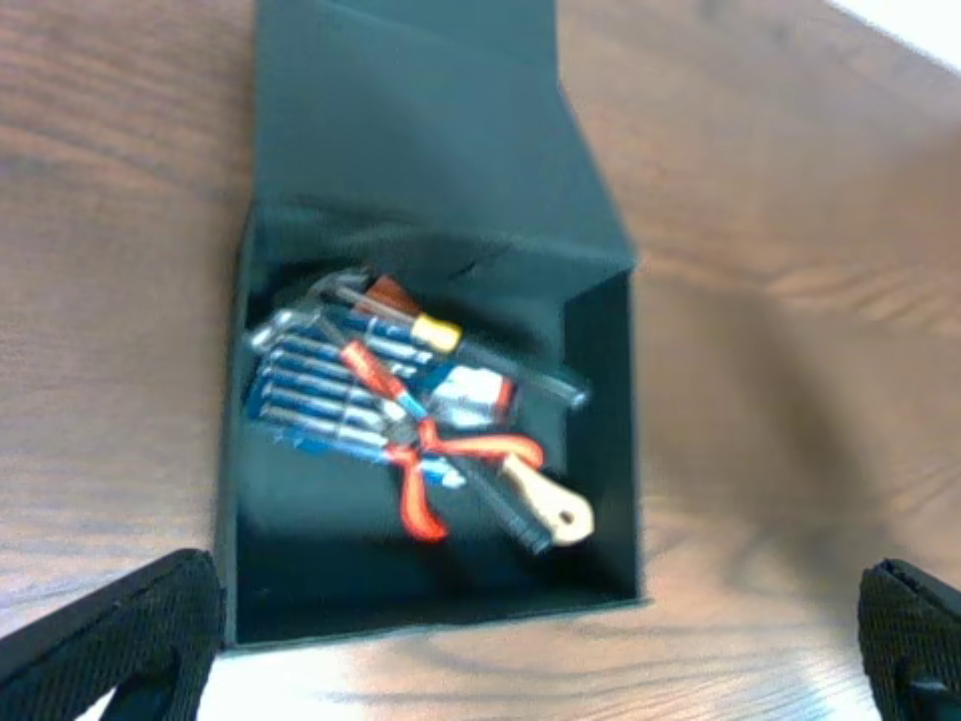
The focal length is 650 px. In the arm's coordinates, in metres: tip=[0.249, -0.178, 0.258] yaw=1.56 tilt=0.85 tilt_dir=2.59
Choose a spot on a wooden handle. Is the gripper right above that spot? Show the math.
Wooden handle: at (563, 509)
Going straight down, the gripper lands at: (268, 540)
Gap right in the image ~ 0.147 m
Gap up in the image ~ 0.018 m
Image right, in the arm's axes = (cos(yaw), sin(yaw)) = (cos(1.56), sin(1.56)) = (0.011, 1.000)
Image up, in the arm's axes = (-sin(yaw), cos(yaw)) = (-1.000, 0.011)
Move = gap right * image right + gap up * image up = 0.147 * (0.011, 1.000) + 0.018 * (-1.000, 0.011) = (-0.016, 0.147) m
New position = tip + move = (0.249, -0.178) + (-0.016, 0.147) = (0.233, -0.031) m
Distance to move = sqrt((-0.016)**2 + 0.147**2) = 0.148 m
Lined up (within 0.02 m)? 0.148 >= 0.02, so no
